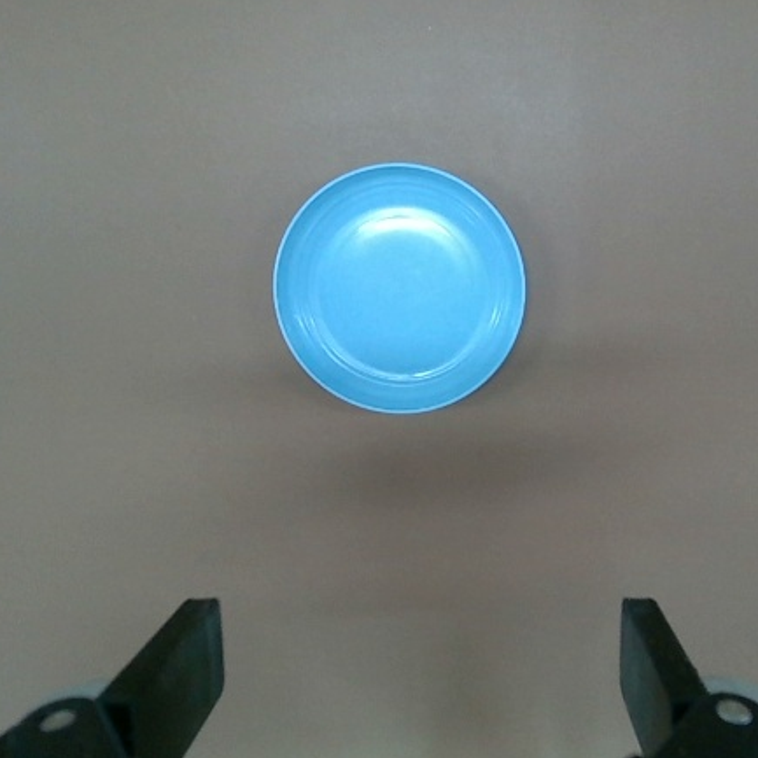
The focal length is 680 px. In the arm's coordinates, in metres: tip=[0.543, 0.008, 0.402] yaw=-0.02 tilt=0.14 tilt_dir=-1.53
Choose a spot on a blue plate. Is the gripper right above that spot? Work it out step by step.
Blue plate: pixel (400, 286)
Spot straight below the gripper: (448, 319)
Offset right in the picture ≈ -0.039 m
Offset up in the picture ≈ 0.028 m
Picture right, in the arm's axes = (cos(yaw), sin(yaw)) = (cos(-0.02), sin(-0.02)) = (1.000, -0.020)
Picture up, in the arm's axes = (-sin(yaw), cos(yaw)) = (0.020, 1.000)
Move = offset right × picture right + offset up × picture up = -0.039 × (1.000, -0.020) + 0.028 × (0.020, 1.000) = (-0.038, 0.029) m
New position = tip + move = (0.543, 0.008) + (-0.038, 0.029) = (0.505, 0.037) m
Distance to move = √((-0.038)² + 0.029²) = 0.048 m
Lined up (within 0.02 m)? 0.048 ≥ 0.02, so no
